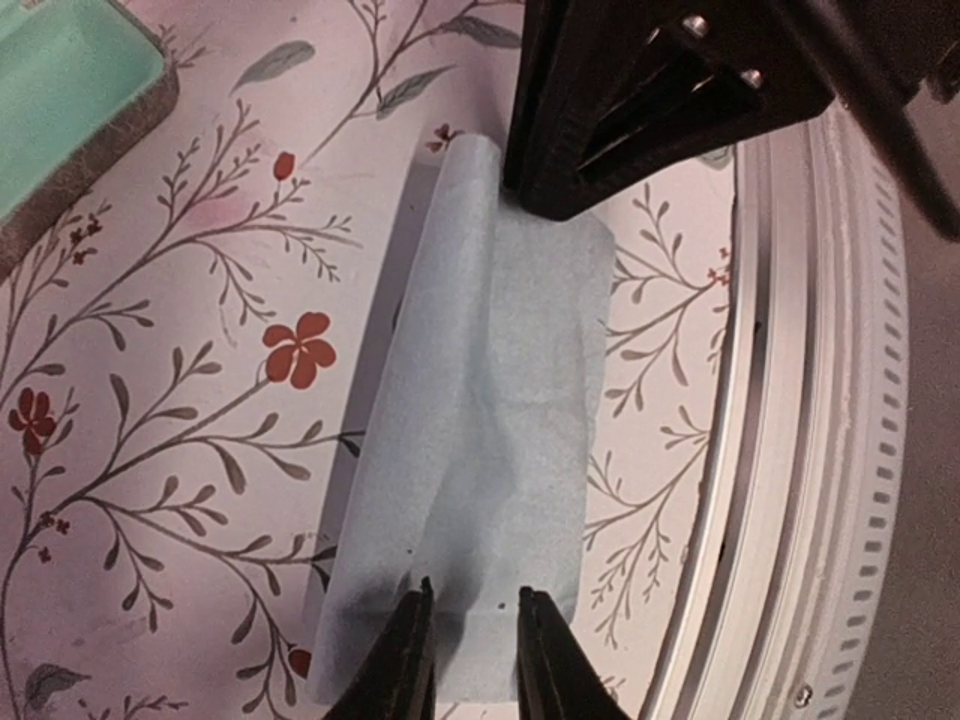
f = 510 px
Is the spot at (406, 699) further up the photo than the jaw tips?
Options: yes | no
no
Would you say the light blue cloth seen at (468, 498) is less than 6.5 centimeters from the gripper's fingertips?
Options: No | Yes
Yes
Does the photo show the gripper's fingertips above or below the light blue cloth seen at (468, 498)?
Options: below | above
below
